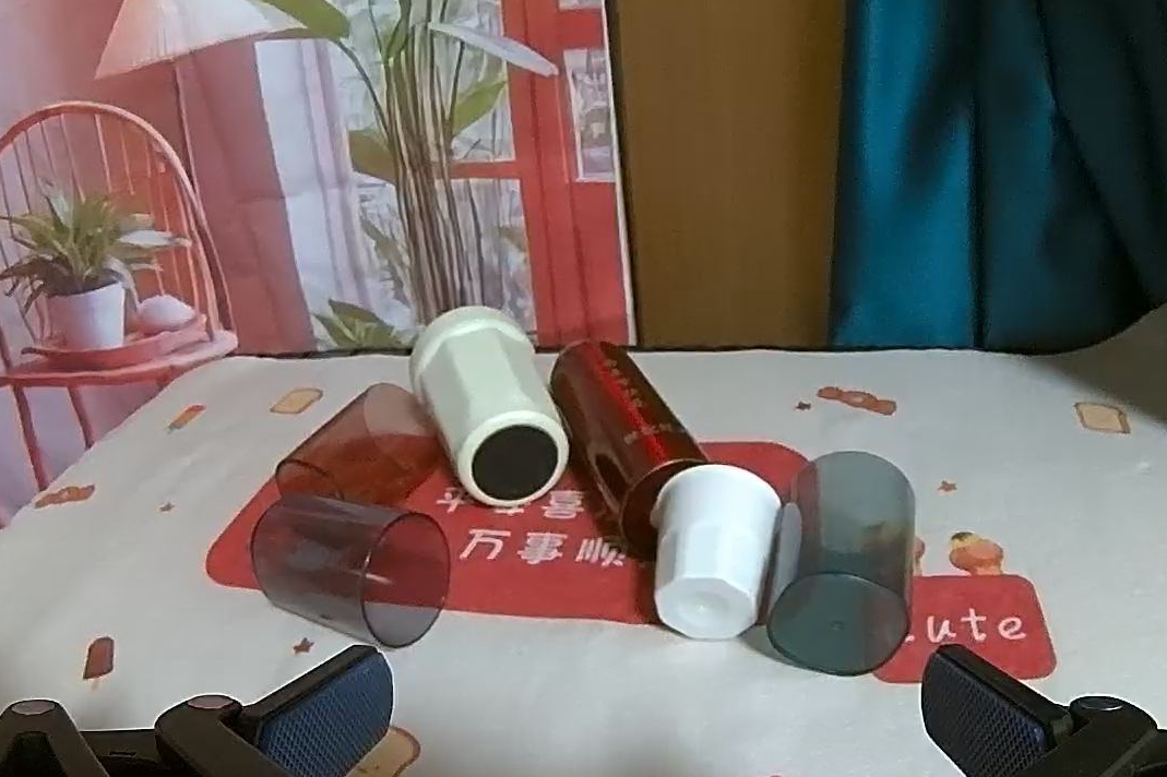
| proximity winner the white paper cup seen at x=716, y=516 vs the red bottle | the white paper cup |
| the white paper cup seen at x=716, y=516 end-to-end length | 85 mm |
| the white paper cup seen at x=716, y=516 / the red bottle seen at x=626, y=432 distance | 94 mm |
